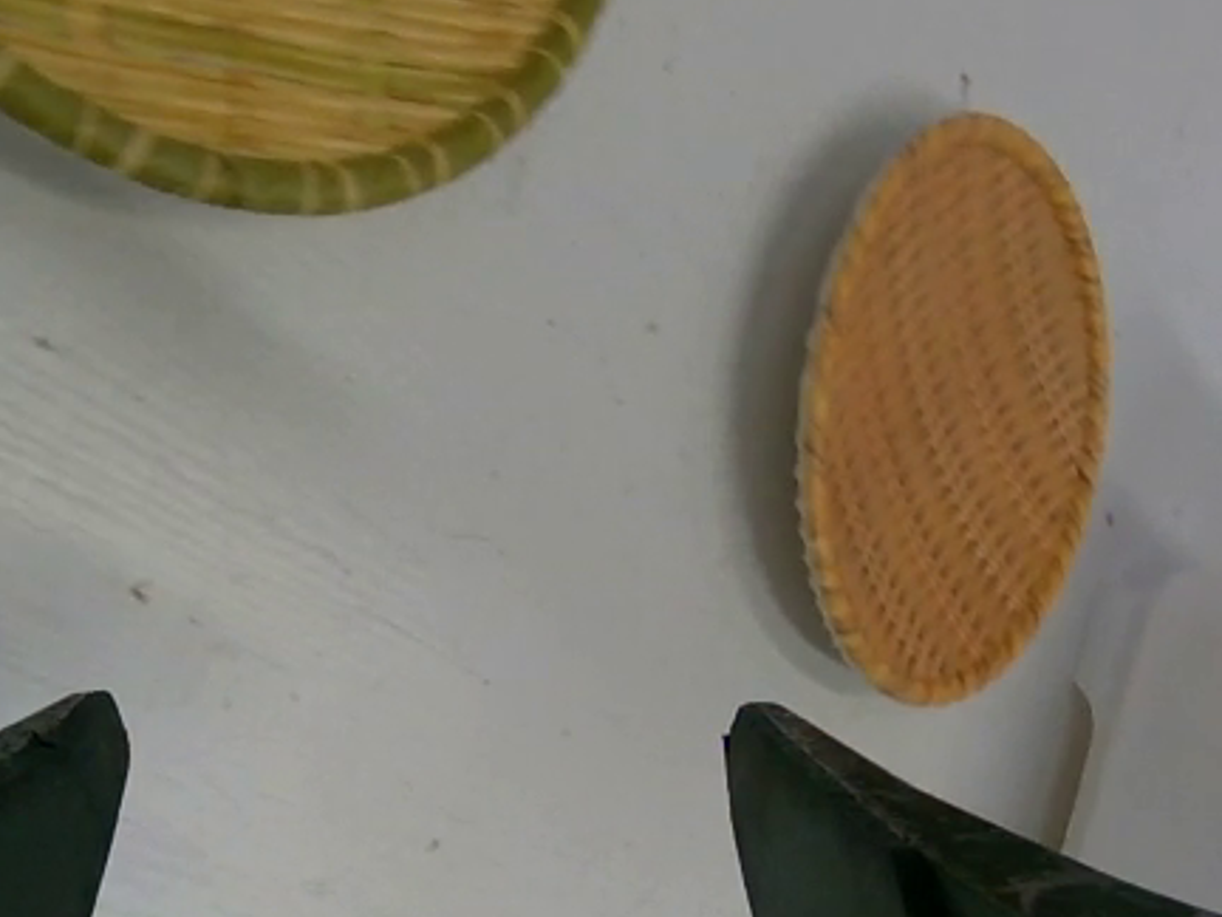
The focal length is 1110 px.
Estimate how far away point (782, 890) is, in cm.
12.4
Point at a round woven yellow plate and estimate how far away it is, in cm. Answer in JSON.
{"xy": [954, 389], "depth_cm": 35.4}
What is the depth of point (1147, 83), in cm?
43.0
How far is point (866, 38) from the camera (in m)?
0.316
